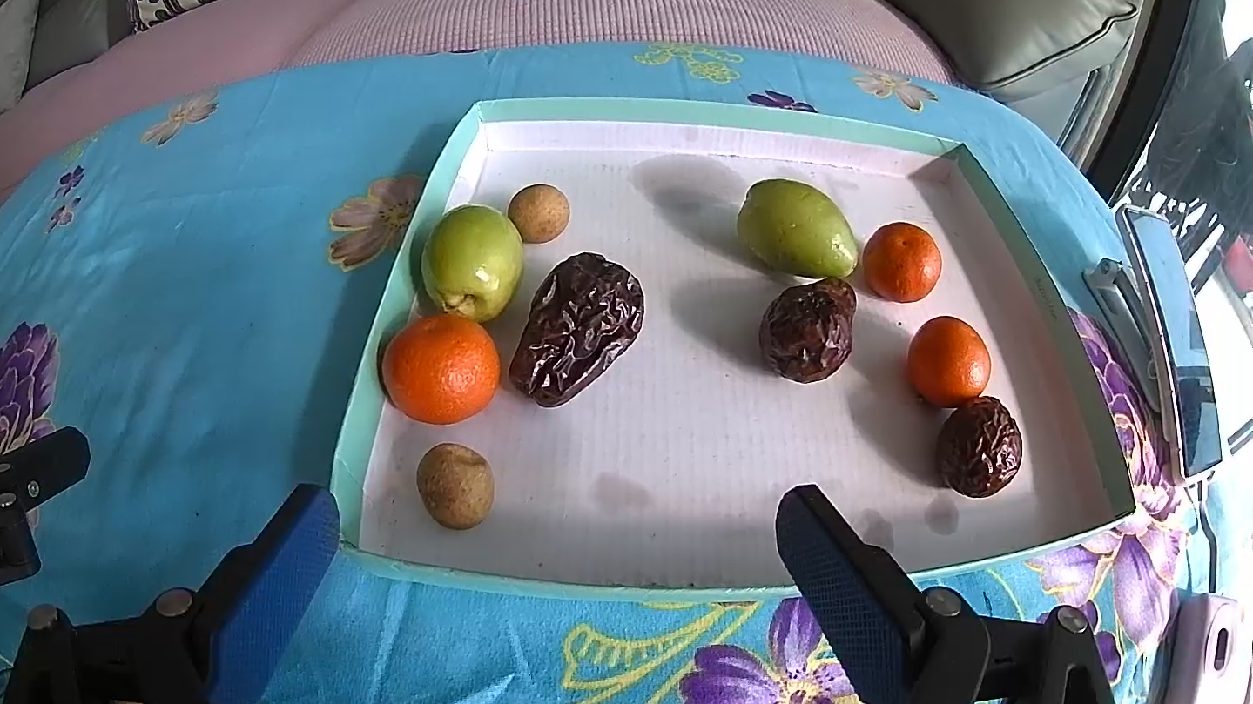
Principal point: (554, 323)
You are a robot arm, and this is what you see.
Query: With the camera at the origin and axes x right, y down, z forward, what are the coordinates of the big dark date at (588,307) in millimetres?
Result: (11, -10, 175)
